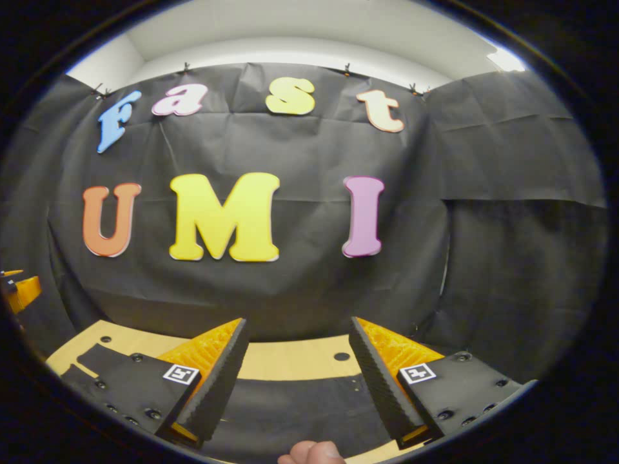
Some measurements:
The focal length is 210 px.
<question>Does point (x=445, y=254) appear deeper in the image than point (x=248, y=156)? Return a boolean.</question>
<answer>true</answer>
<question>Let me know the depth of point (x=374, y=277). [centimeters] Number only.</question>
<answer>75</answer>
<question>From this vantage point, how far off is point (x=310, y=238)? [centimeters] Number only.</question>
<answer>66</answer>
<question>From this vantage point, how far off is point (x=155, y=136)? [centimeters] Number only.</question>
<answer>53</answer>
